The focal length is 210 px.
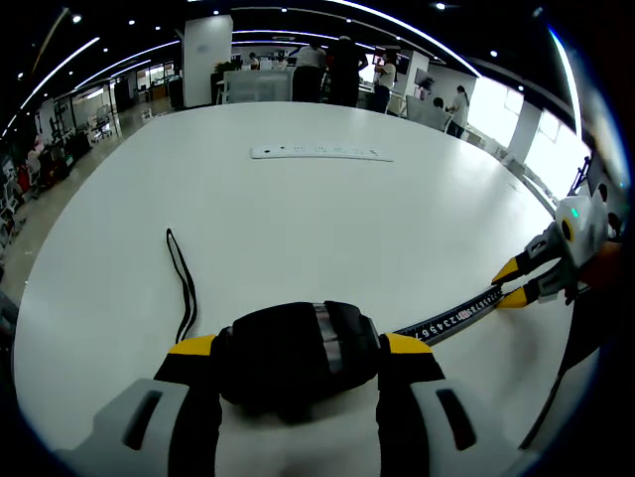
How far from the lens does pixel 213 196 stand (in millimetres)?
255

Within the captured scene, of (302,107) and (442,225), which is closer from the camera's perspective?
(442,225)

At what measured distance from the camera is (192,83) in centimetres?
323.1

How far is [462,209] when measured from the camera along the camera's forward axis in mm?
328

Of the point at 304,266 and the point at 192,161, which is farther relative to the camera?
the point at 192,161

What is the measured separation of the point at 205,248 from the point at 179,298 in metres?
0.06

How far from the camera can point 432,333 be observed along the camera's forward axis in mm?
157

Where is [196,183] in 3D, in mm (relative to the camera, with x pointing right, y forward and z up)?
(-168, 274, 90)

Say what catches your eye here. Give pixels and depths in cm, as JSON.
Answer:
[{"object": "black tape measure", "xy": [297, 376], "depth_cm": 6.6}]

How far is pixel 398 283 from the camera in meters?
0.19

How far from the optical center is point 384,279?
7.72 inches

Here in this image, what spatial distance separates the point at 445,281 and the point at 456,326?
0.186ft

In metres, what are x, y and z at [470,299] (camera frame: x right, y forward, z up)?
(0.191, 0.186, -0.066)

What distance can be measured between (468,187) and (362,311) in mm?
499

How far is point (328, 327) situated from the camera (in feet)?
0.26

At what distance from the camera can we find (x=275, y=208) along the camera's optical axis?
9.82 inches

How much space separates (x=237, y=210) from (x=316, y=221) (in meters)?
0.10
